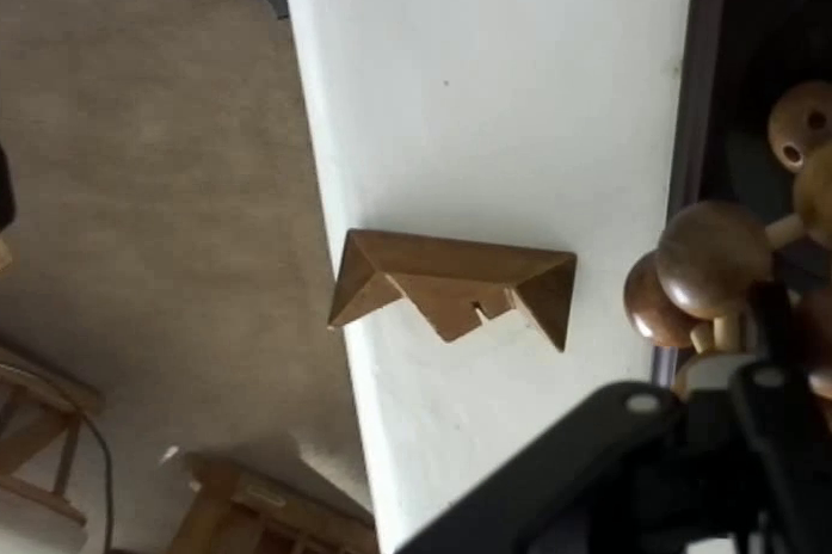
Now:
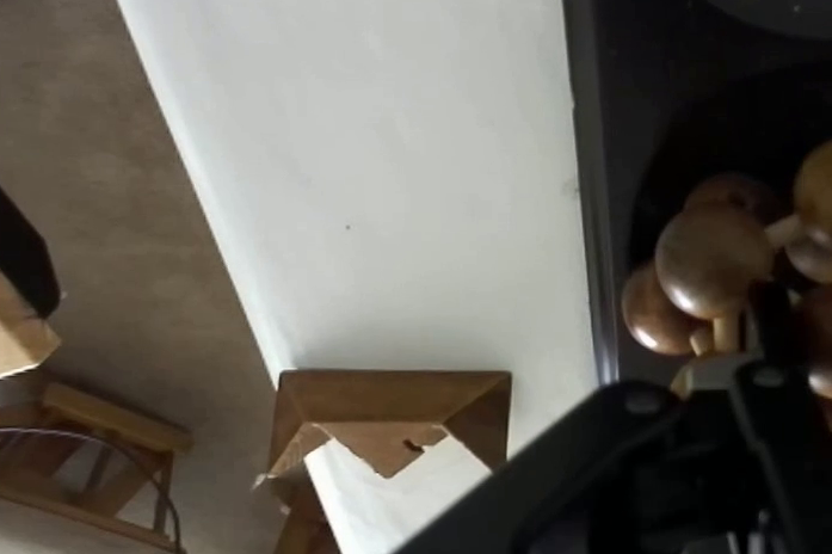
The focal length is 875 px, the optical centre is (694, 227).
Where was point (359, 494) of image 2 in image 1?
[399, 372]
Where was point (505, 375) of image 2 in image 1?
[571, 257]
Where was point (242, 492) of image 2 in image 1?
[150, 464]
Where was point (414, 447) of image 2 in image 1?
[480, 312]
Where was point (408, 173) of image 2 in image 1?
[517, 34]
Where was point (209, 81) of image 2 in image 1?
out of view
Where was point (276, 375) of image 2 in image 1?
[340, 234]
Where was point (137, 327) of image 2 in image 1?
[61, 279]
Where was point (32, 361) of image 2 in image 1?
out of view
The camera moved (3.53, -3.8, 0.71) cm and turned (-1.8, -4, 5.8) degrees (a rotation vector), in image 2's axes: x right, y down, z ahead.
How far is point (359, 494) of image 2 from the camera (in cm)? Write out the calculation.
Same point in image 1: (399, 372)
Lens distortion: small
Without the rotation = (399, 372) rotated by (1.8, 4, -5.8) degrees = (481, 367)
Disparity in y = 367 - 494 = -127 px
Pixels from centre = 367 - 227 = 140 px
Depth = (focal length * move down - pixels from centre * move ahead) / disparity = (875 * (-3.8) - 140 * 0.71) / (-127) = (-3325 - 99.4) / (-127) = -3424.4 / (-127) = 27.0 cm
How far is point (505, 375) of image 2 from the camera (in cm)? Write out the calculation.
Same point in image 1: (571, 257)
Lens distortion: small
Without the rotation = (571, 257) rotated by (1.8, 4, -5.8) degrees = (635, 239)
Disparity in y = 239 - 375 = -136 px
Pixels from centre = 239 - 227 = 12 px
Depth = (focal length * move down - pixels from centre * move ahead) / disparity = (875 * (-3.8) - 12 * 0.71) / (-136) = (-3325 - 8.52) / (-136) = -3333.52 / (-136) = 24.5 cm
